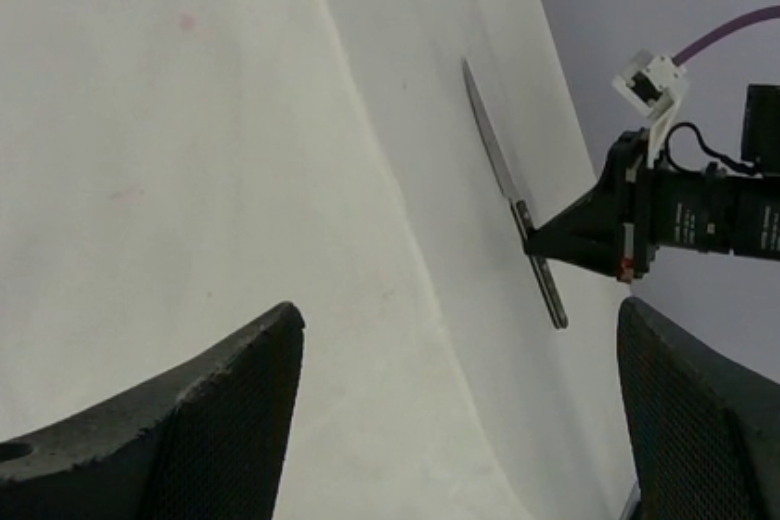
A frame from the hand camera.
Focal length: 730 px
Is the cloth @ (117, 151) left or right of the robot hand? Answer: left
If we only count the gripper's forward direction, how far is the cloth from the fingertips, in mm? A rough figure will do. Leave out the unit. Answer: 135
